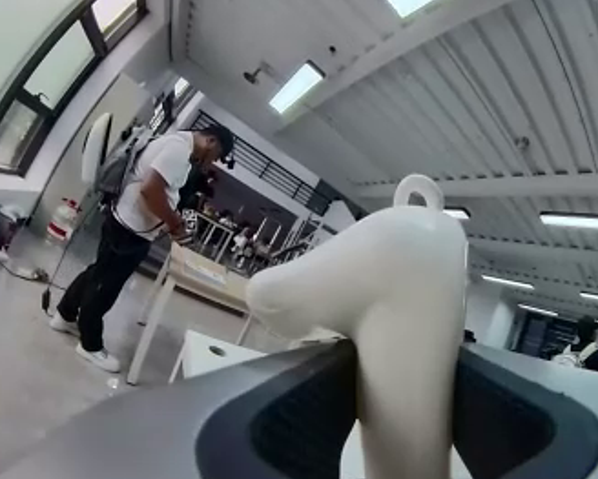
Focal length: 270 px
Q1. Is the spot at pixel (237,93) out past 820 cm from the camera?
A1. no

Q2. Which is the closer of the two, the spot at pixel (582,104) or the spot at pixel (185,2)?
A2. spot at pixel (582,104)

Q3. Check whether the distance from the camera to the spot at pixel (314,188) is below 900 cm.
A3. yes

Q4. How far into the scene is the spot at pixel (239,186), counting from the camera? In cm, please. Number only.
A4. 592

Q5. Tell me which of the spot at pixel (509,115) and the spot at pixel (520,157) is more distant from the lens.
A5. spot at pixel (520,157)

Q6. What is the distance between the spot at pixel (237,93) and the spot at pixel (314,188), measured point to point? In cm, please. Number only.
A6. 261

